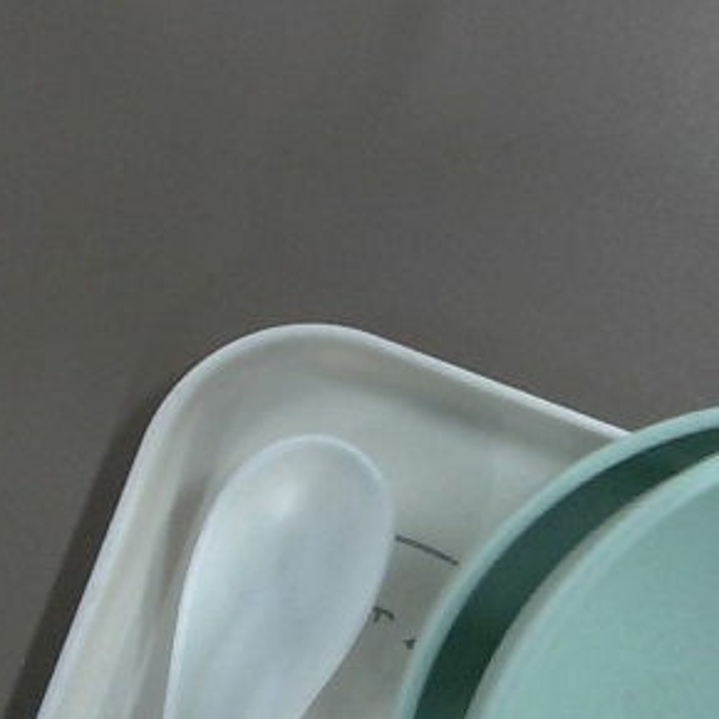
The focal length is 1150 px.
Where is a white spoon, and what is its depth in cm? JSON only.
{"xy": [264, 613], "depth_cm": 22.3}
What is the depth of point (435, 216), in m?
0.245
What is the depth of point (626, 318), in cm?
24.8
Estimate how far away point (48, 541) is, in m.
0.232
